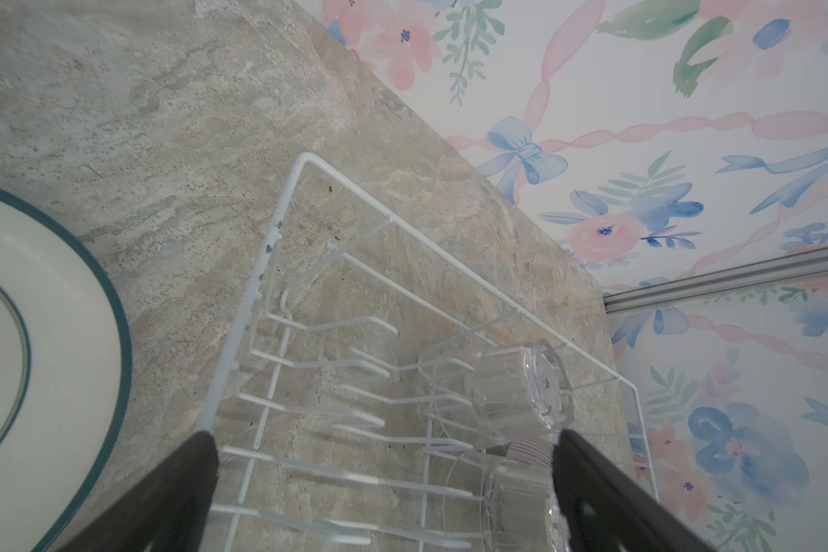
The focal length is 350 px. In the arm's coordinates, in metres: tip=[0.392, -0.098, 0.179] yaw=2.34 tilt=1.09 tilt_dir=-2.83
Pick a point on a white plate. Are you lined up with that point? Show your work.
White plate: at (13, 328)
Where the gripper would land if it went straight down: (201, 443)
Error right in the image: about -0.096 m
Error up in the image: about 0.047 m
Image right, in the arm's axes = (cos(yaw), sin(yaw)) = (cos(2.34), sin(2.34)) = (-0.696, 0.718)
Image up, in the arm's axes = (-sin(yaw), cos(yaw)) = (-0.718, -0.696)
Move = error right * image right + error up * image up = -0.096 * (-0.696, 0.718) + 0.047 * (-0.718, -0.696) = (0.033, -0.102) m
New position = tip + move = (0.392, -0.098) + (0.033, -0.102) = (0.425, -0.200) m
Distance to move = sqrt(0.033^2 + (-0.102)^2) = 0.107 m
Lined up (within 0.02 m)? 0.107 >= 0.02, so no
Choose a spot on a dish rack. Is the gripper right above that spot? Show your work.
Dish rack: at (357, 421)
Where the gripper would land if it went straight down: (201, 443)
Error right in the image: about 0.114 m
Error up in the image: about 0.013 m
Image right, in the arm's axes = (cos(yaw), sin(yaw)) = (cos(2.34), sin(2.34)) = (-0.696, 0.718)
Image up, in the arm's axes = (-sin(yaw), cos(yaw)) = (-0.718, -0.696)
Move = error right * image right + error up * image up = 0.114 * (-0.696, 0.718) + 0.013 * (-0.718, -0.696) = (-0.089, 0.073) m
New position = tip + move = (0.392, -0.098) + (-0.089, 0.073) = (0.303, -0.025) m
Distance to move = sqrt((-0.089)^2 + 0.073^2) = 0.115 m
Lined up (within 0.02 m)? 0.115 >= 0.02, so no
